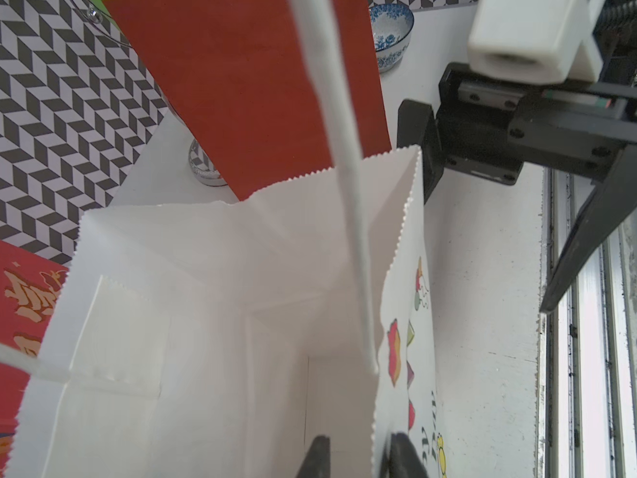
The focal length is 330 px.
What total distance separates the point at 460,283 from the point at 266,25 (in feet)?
0.981

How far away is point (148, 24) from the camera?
0.288 metres

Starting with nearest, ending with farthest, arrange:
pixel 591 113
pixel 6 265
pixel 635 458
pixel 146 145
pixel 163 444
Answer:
pixel 591 113 → pixel 163 444 → pixel 635 458 → pixel 6 265 → pixel 146 145

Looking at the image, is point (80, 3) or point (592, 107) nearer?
point (592, 107)

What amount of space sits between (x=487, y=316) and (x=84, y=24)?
2.363ft

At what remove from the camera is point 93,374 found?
0.157 metres

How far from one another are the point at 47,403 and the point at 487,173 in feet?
0.840

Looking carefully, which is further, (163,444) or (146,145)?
(146,145)

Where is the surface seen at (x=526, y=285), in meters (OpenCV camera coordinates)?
(0.220, 0.046, 0.324)

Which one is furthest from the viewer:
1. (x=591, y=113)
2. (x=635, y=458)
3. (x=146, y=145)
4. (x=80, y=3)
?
(x=146, y=145)

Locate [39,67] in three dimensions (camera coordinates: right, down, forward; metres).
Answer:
(-0.400, -0.230, 0.525)

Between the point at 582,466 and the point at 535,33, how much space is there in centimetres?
31.4

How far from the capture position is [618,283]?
0.975 feet

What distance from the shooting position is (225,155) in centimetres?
39.1

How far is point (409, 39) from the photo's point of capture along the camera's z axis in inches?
20.28

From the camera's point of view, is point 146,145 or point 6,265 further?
point 146,145

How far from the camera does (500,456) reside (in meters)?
0.265

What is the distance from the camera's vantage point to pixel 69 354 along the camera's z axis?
15.1cm

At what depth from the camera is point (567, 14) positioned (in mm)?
100

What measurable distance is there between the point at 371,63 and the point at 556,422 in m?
0.347

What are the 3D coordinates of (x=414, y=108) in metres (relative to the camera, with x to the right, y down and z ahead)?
(0.056, -0.069, 0.185)

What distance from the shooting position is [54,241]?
1.820ft

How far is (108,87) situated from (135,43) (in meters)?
0.389
